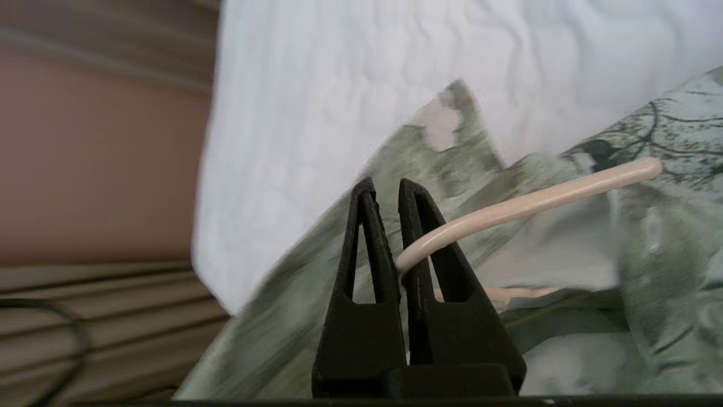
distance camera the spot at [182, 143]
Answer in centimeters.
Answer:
127
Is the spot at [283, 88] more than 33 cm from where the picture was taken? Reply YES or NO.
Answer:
YES
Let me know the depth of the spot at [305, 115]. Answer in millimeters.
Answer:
554
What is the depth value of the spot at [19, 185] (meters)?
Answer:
1.04
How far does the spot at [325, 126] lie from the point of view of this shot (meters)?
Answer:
0.52
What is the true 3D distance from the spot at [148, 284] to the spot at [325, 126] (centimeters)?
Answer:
110
